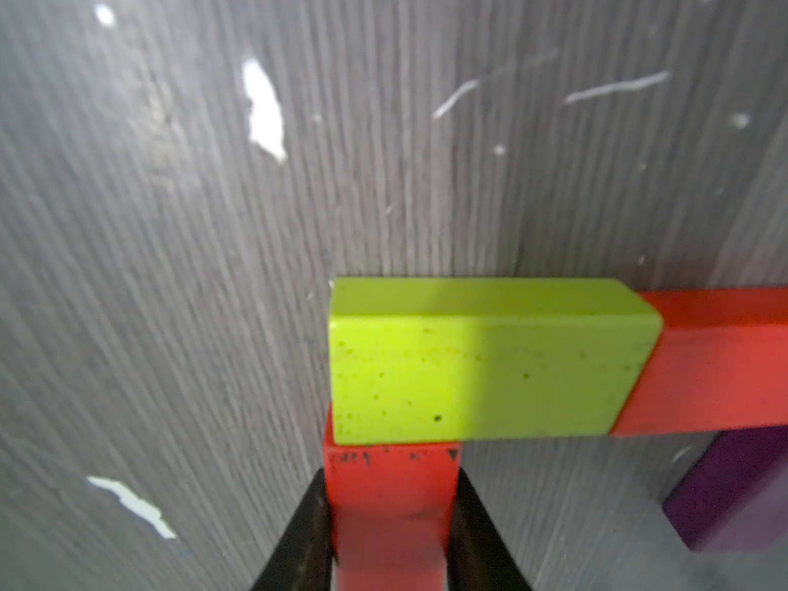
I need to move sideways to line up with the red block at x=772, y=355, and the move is 70 millimeters right.
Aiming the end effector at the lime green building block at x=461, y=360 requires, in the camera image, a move up.
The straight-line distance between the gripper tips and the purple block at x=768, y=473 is 96 millimeters.
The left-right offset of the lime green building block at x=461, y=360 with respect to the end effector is 11 millimeters right.
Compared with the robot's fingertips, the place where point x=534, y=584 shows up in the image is lower.
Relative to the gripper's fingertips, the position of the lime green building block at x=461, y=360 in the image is higher.
